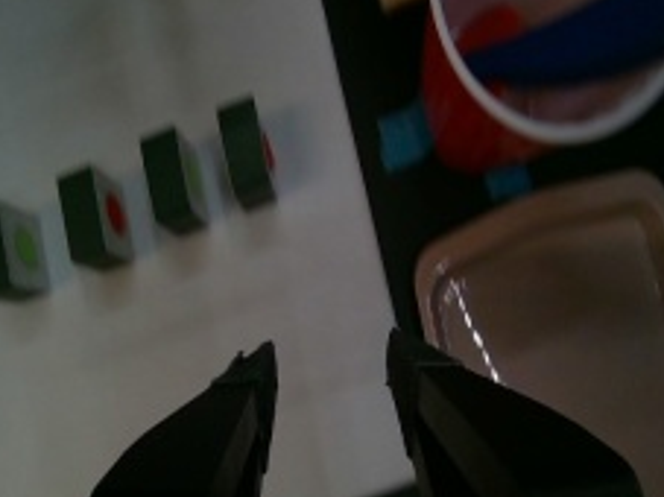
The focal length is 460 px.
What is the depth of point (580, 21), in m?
0.180
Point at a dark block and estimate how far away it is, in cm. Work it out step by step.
Pixel: (247, 156)
Edge pixels: (225, 158), (265, 148)
Apparent size = √((265 − 225)² + (158 − 148)²) = 41 px
True size ≈ 2.2 cm
Distance from the camera = focal length × true size ÷ apparent size = 460 × 2.2 ÷ 41 = 24.7 cm
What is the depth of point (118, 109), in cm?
28.1
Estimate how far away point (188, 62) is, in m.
0.279
